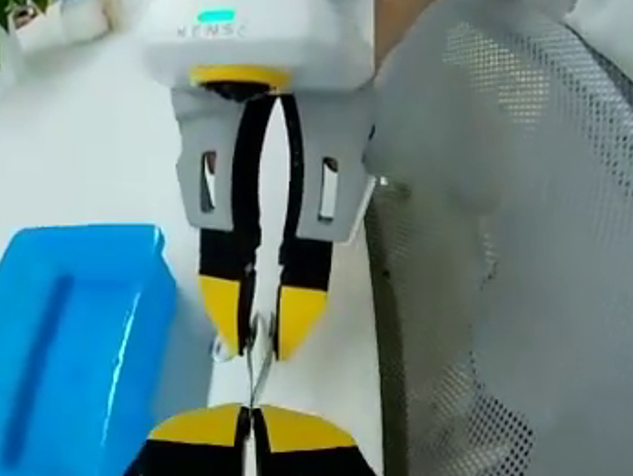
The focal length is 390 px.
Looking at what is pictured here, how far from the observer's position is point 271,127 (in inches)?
13.60

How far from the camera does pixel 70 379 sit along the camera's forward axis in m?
0.197

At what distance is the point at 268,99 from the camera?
0.148m

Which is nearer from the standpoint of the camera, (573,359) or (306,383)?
(573,359)

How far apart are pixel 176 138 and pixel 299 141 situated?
0.781 feet

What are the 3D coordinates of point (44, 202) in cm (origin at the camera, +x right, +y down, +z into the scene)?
(-25.6, -3.2, 30.1)

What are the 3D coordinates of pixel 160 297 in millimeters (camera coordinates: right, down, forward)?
(-90, 36, 210)

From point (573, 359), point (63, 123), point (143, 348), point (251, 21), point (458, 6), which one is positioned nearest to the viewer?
point (251, 21)

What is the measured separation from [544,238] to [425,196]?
0.107 metres

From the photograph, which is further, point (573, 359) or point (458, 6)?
point (458, 6)

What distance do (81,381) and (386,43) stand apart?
10.15 inches

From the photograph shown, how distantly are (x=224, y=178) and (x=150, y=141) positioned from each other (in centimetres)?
23.4

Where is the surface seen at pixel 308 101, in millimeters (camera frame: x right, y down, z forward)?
(-2, -52, 141)

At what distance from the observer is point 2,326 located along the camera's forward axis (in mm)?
183

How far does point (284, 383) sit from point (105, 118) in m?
0.358

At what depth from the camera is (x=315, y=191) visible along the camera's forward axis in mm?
153

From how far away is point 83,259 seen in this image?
0.227 m

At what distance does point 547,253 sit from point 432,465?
12.0 centimetres

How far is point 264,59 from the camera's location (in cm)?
8.3

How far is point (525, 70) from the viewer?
0.602 ft

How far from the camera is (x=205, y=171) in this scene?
15.9 centimetres

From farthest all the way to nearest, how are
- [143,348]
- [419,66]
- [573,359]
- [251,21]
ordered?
[419,66] > [143,348] > [573,359] > [251,21]

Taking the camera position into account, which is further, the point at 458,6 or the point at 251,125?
the point at 458,6
